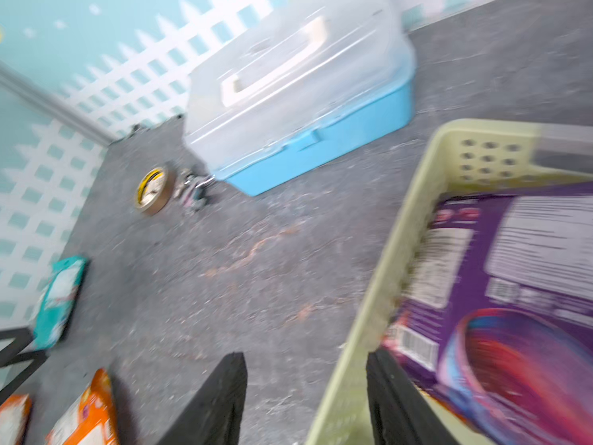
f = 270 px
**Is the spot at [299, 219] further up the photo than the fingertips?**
yes

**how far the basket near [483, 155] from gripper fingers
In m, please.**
0.212

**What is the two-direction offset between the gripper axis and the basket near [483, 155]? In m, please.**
right 0.141, up 0.036

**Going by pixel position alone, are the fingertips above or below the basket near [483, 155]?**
below

